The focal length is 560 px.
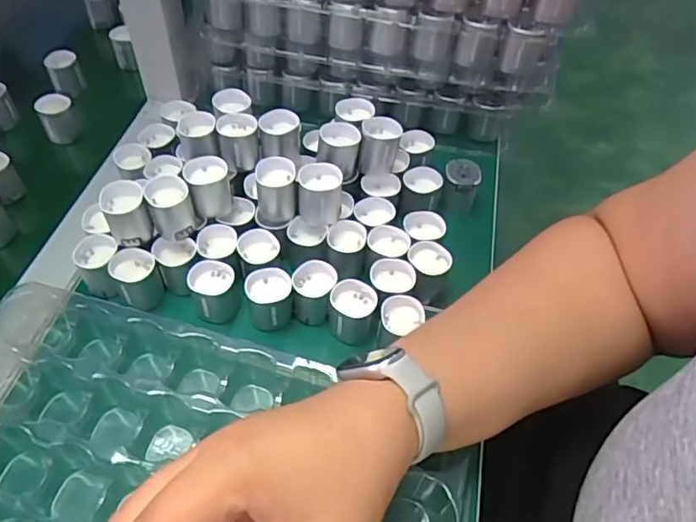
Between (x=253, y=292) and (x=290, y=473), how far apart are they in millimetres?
179

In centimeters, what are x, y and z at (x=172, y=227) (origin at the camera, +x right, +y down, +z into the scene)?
(-12.1, -2.3, 37.8)

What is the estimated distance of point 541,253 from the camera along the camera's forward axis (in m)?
0.350

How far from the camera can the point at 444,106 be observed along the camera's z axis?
0.497 meters

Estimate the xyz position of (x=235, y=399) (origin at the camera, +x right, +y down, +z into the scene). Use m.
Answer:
(-0.073, 0.089, 0.356)

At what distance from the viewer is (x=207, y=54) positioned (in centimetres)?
51.1

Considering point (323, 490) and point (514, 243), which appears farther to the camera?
point (514, 243)

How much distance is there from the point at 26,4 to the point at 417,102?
109.5 cm

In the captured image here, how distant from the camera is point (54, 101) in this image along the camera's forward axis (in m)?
0.498

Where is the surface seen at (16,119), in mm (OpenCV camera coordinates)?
(-320, -136, 524)

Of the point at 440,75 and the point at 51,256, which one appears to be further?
the point at 440,75

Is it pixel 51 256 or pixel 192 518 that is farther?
pixel 51 256

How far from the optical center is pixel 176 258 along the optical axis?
15.51 inches

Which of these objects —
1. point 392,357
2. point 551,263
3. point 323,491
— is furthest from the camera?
point 551,263

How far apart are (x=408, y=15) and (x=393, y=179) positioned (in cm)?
12.7

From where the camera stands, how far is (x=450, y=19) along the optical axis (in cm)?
44.0

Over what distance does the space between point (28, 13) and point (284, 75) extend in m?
0.997

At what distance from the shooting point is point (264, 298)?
1.246ft

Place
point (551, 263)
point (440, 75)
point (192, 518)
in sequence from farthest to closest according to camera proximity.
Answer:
point (440, 75) → point (551, 263) → point (192, 518)

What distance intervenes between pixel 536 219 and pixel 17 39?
1349 mm

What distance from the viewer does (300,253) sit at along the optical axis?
39.3 cm

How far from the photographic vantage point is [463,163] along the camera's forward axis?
17.73 inches

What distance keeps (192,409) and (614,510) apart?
0.211 m
